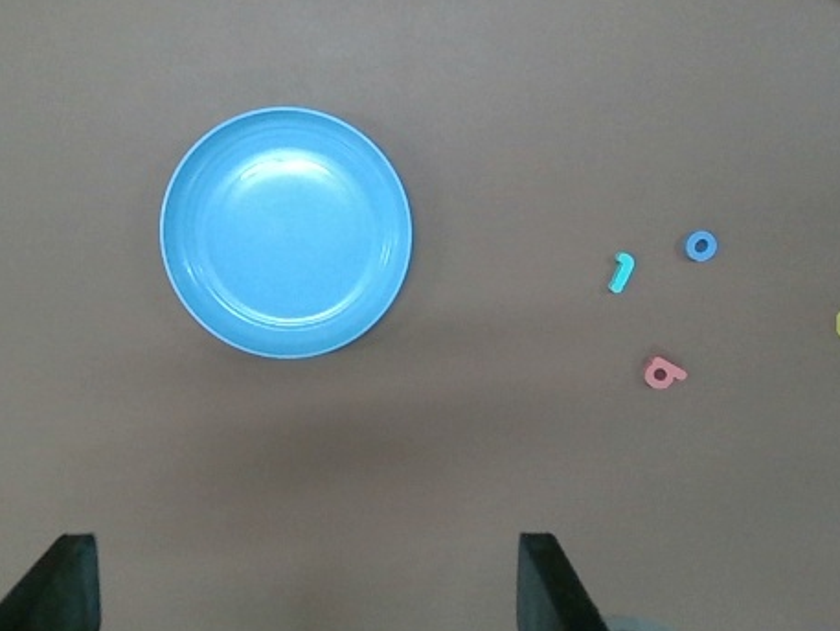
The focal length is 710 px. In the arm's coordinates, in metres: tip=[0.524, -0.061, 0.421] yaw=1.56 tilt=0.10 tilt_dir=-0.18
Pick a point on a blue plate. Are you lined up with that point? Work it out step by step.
Blue plate: pixel (285, 212)
Going straight down, the gripper lands at: (350, 261)
Gap right in the image: about -0.051 m
Gap up in the image: about 0.040 m
Image right, in the arm's axes = (cos(yaw), sin(yaw)) = (cos(1.56), sin(1.56)) = (0.011, 1.000)
Image up, in the arm's axes = (-sin(yaw), cos(yaw)) = (-1.000, 0.011)
Move = gap right * image right + gap up * image up = -0.051 * (0.011, 1.000) + 0.040 * (-1.000, 0.011) = (-0.041, -0.051) m
Target = tip + move = (0.524, -0.061) + (-0.041, -0.051) = (0.483, -0.112) m
Distance to move = sqrt((-0.041)^2 + (-0.051)^2) = 0.065 m
Lined up (within 0.02 m)? 0.065 >= 0.02, so no
